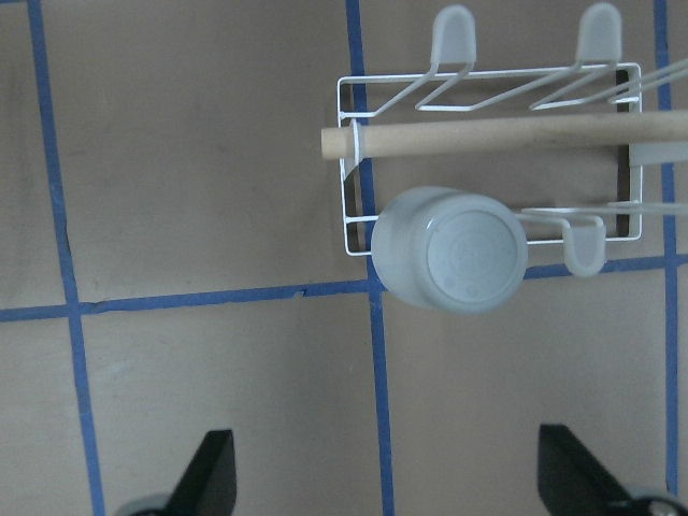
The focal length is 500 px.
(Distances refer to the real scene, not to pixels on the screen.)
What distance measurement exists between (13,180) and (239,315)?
0.20 m

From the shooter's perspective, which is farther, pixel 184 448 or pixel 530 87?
pixel 184 448

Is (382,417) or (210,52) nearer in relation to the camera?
(210,52)

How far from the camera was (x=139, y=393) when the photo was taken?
1.316ft

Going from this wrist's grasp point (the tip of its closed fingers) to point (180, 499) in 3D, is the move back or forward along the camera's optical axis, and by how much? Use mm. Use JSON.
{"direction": "back", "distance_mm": 49}

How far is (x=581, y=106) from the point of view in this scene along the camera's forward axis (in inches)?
15.10

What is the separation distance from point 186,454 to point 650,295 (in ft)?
1.30

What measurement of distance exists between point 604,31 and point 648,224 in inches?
8.76

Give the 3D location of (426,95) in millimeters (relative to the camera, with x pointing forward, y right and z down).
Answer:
(381, 61, -124)

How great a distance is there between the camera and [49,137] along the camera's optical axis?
14.94 inches

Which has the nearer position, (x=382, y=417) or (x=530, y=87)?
(x=530, y=87)

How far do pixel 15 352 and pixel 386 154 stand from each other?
1.162 ft

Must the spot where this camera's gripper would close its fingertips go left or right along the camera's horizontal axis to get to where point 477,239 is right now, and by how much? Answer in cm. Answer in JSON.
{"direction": "right", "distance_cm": 5.0}

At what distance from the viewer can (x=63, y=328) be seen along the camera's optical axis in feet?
1.29

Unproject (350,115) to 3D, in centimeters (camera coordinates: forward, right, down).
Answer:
(37.8, 0.4, -10.8)

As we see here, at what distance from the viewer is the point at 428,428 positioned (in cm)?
40.9

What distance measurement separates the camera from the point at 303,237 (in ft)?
1.28

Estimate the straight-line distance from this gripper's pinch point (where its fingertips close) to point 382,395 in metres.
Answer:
0.25

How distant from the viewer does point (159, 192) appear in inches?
15.17

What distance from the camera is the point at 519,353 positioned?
1.326ft

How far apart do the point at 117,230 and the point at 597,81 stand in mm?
387

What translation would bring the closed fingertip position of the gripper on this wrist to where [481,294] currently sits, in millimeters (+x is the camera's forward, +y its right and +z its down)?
(76, 52, -41)

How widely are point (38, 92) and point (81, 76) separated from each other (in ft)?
0.12

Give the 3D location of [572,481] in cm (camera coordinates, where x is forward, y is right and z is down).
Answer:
(12.3, 5.6, 5.5)

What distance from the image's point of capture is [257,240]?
0.39m
